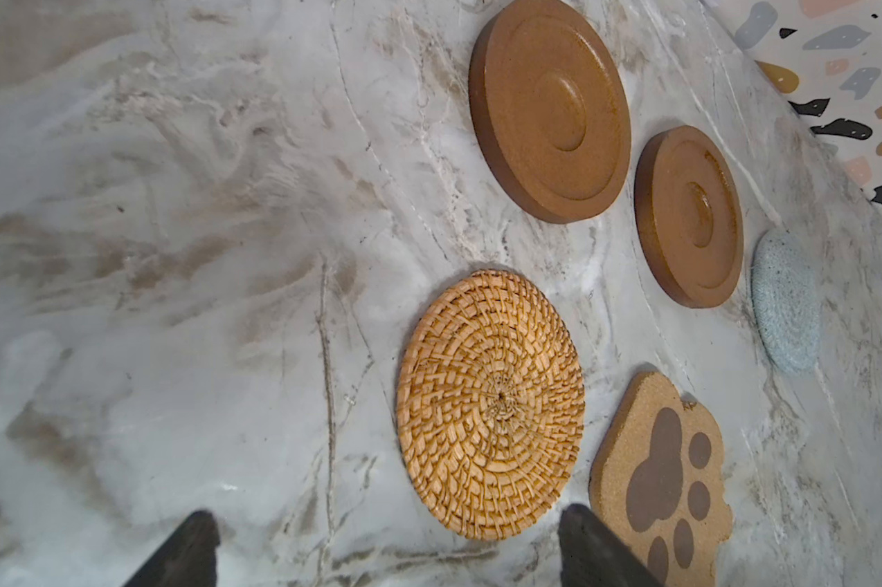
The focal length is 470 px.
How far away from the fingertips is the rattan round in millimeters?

My estimate: 113mm.

